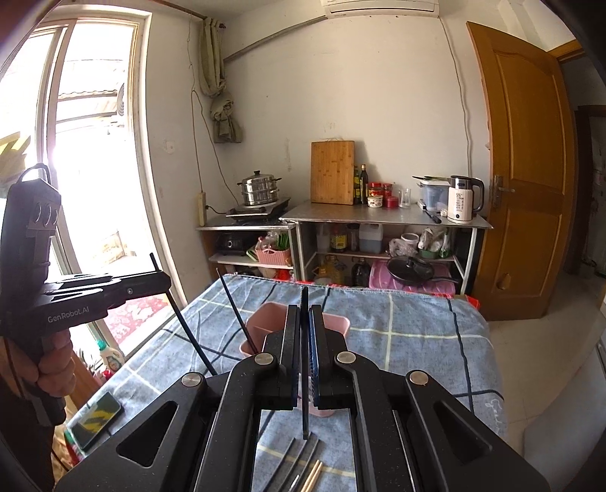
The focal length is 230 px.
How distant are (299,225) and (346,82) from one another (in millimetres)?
1075

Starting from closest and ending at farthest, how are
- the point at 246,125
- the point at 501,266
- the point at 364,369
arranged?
the point at 364,369 < the point at 501,266 < the point at 246,125

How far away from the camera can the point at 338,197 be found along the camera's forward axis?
1.547m

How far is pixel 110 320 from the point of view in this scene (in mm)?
1563

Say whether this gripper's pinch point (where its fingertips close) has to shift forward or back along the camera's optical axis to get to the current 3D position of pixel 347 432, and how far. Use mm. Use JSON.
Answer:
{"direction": "forward", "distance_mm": 138}

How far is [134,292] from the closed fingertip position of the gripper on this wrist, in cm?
13.0

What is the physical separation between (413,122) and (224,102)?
1.383 m

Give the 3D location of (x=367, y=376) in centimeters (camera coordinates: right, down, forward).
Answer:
(2.2, 4.0, 6.7)

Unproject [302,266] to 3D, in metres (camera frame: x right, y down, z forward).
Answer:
(0.005, 0.077, 1.439)

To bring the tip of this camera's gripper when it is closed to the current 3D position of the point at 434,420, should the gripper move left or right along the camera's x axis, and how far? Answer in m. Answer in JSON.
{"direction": "right", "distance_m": 0.036}

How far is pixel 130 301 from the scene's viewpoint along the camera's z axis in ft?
6.119

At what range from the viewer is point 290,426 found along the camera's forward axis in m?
0.290

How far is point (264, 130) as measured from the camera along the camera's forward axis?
159.9 centimetres

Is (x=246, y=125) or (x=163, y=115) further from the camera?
(x=246, y=125)

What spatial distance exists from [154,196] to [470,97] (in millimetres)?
2175

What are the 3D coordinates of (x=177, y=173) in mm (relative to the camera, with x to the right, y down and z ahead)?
(-812, -526, 1302)

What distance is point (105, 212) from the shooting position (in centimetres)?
266.2

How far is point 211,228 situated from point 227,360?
3.971ft

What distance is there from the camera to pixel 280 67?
134.3cm

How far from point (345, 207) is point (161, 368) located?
134.7cm

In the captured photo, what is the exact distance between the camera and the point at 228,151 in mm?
1726

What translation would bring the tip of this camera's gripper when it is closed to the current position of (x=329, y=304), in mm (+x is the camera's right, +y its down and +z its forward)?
(70, 90, 446)

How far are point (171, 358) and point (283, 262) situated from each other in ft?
3.403

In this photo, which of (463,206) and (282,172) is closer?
(463,206)

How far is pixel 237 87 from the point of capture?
4.877ft

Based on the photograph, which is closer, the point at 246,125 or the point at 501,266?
the point at 501,266

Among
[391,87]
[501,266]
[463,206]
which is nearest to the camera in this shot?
[463,206]
